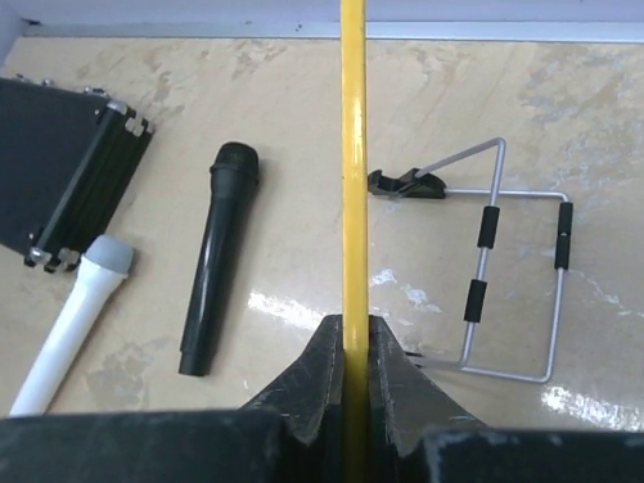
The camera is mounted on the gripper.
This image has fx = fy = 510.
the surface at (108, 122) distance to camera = 59.7 centimetres
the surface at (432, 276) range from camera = 42.1 centimetres
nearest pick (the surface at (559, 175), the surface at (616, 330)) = the surface at (616, 330)
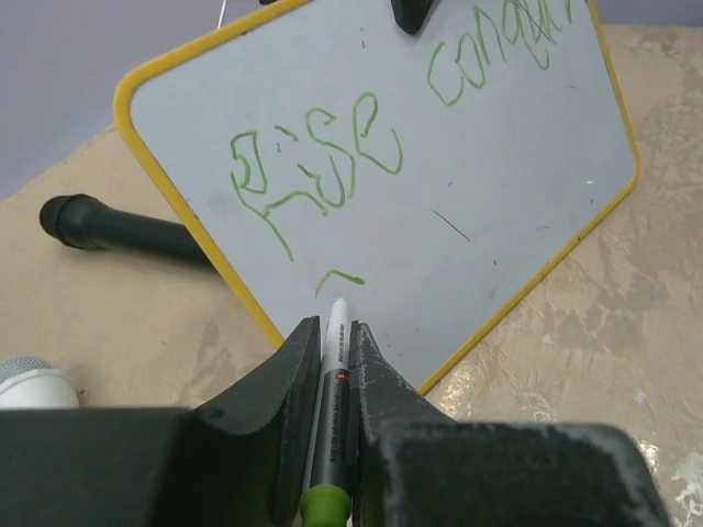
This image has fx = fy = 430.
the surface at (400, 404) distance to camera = 8.2 centimetres
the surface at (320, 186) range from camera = 20.6 centimetres
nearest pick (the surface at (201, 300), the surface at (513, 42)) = the surface at (513, 42)
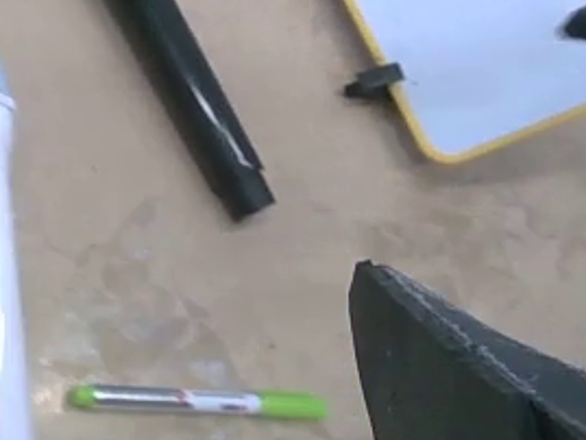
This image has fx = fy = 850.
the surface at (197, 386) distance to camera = 43.2 centimetres
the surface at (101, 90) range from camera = 47.3 centimetres
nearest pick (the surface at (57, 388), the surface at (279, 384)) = the surface at (57, 388)
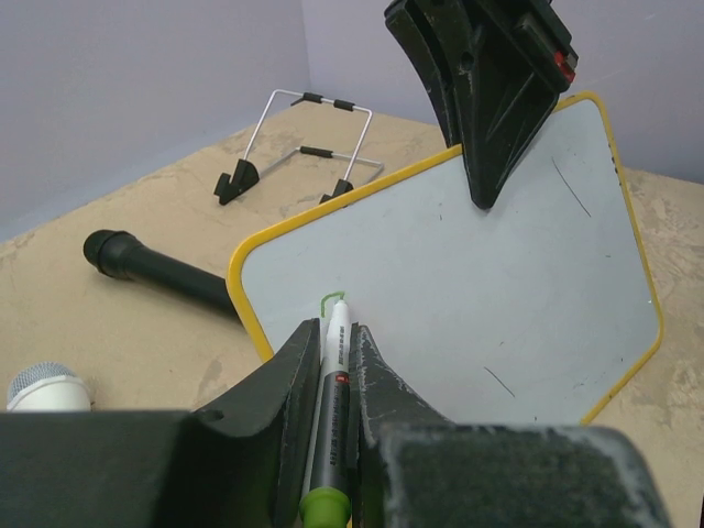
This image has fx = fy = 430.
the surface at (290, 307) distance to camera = 19.4 centimetres
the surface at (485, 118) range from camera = 23.8 centimetres
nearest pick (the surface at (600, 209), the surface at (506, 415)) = the surface at (506, 415)
